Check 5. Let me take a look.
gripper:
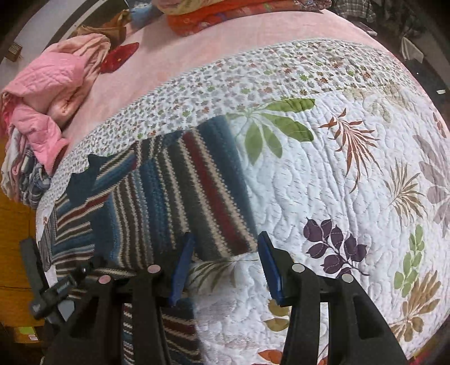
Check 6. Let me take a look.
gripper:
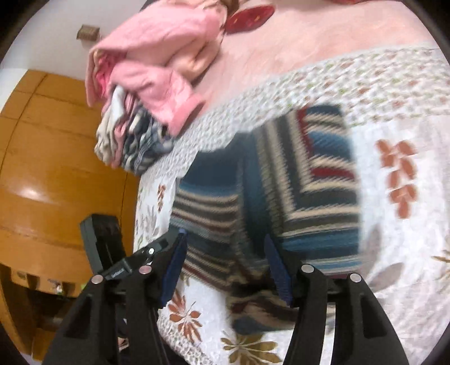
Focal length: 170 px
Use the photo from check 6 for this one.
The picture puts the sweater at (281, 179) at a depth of 217 millimetres.
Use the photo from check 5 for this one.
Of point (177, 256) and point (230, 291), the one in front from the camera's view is point (177, 256).
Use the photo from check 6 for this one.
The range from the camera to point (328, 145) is 182 millimetres.
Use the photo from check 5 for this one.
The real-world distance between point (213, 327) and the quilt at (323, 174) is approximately 231 millimetres.
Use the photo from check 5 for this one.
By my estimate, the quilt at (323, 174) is 176 millimetres from the camera.
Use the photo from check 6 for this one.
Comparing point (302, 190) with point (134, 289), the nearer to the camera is point (134, 289).
